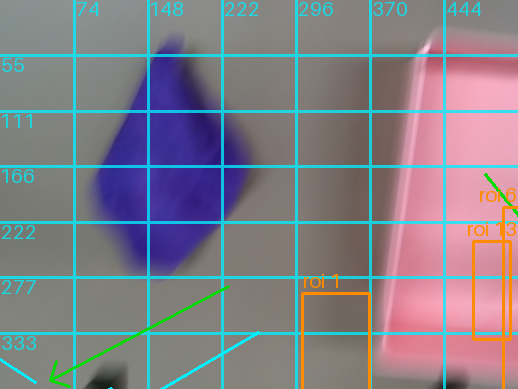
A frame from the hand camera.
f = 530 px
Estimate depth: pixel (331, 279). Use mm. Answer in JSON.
{"value_mm": 611}
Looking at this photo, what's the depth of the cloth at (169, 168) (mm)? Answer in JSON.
{"value_mm": 574}
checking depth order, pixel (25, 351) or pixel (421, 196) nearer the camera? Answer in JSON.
{"value": "pixel (421, 196)"}
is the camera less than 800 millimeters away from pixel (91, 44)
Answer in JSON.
{"value": true}
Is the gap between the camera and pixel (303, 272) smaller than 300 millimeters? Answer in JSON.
{"value": false}
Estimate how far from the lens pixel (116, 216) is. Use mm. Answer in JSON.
{"value_mm": 595}
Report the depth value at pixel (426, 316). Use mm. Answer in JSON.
{"value_mm": 605}
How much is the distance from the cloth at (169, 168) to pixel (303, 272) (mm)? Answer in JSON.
{"value_mm": 193}
